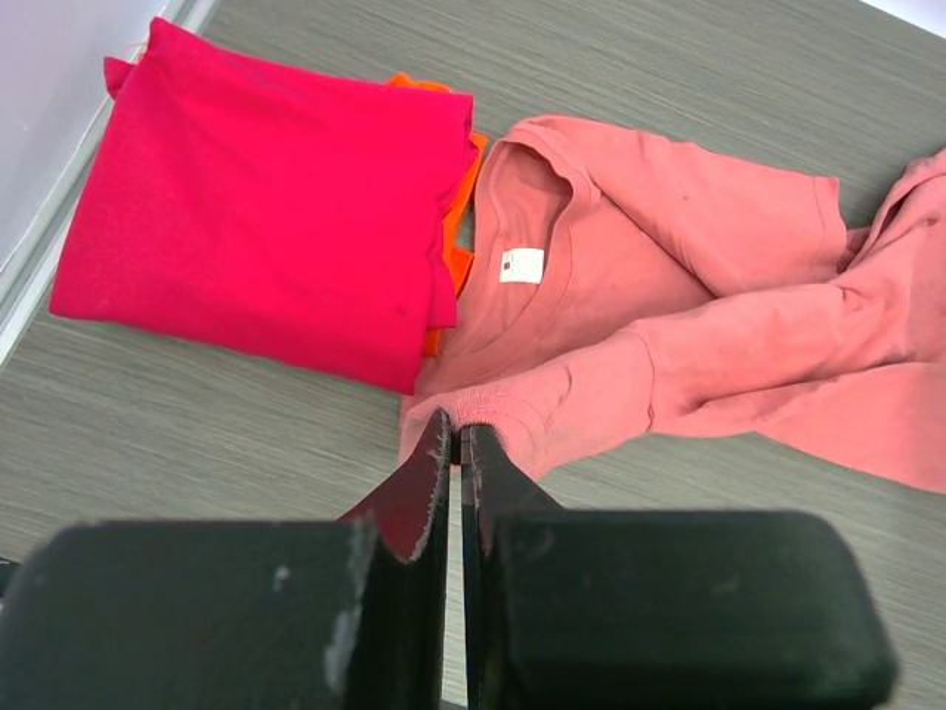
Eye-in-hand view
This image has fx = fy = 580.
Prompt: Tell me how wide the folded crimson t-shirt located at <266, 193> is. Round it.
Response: About 23 cm, judging by the image.

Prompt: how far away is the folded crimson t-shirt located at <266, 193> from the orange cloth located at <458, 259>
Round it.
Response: They're about 14 cm apart.

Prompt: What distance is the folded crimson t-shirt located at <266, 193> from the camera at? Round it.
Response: The depth is 36 cm.

